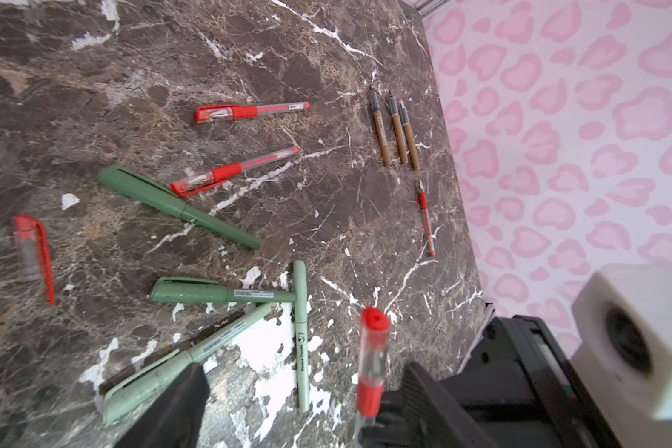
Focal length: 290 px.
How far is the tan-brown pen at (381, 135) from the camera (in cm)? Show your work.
Real size ≈ 12.3 cm
Edge pixels: (371, 86), (388, 165)
Apparent size = √((388 - 371)² + (165 - 86)²) = 81 px
Depth = focal length · real size / apparent size = 290 · 12.3 / 81 = 44.0 cm
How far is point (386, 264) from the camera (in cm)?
43.1
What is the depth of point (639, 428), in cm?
10.6
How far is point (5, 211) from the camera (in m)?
0.166
